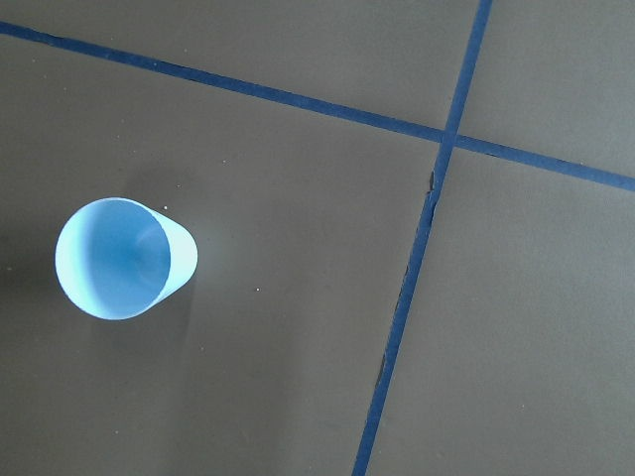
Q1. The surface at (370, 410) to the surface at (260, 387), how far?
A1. 3.5 inches

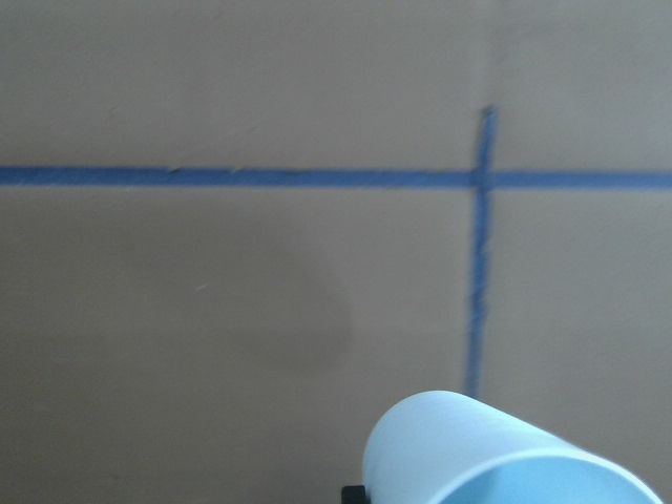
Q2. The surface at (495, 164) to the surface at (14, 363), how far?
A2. 11.8 inches

